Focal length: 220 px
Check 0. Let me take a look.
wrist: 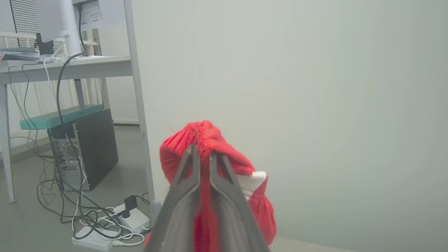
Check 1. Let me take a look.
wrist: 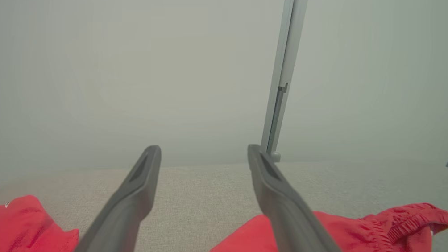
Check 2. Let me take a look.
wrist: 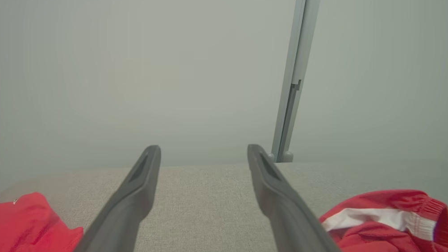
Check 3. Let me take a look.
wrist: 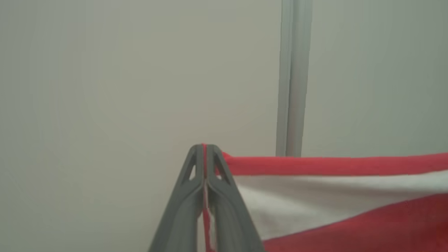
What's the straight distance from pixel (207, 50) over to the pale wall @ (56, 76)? They're about 225 mm apart.
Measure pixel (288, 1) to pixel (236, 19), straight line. About 101 mm, straight-line.
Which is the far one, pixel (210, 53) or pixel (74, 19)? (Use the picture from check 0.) That's pixel (74, 19).
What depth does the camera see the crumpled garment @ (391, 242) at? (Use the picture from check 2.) I'd estimate 237 mm.
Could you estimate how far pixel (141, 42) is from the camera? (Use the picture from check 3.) I'd estimate 322 mm.
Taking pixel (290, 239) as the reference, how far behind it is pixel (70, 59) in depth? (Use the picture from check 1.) Just about 495 mm.
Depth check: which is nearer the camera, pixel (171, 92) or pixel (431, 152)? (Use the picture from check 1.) Pixel (171, 92) is nearer.
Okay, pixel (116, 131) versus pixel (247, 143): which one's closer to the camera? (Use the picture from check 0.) The nearer one is pixel (247, 143).
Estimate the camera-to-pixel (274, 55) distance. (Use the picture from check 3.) It's about 400 mm away.
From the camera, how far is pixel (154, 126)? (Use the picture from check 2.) It's about 683 mm away.
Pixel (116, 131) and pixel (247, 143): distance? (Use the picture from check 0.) Best guess: 1999 mm.
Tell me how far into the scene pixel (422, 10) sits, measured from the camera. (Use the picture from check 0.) It's roughly 510 mm from the lens.
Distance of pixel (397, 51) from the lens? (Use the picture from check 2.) It's roughly 756 mm from the lens.
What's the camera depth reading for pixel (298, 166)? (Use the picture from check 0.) Looks like 653 mm.
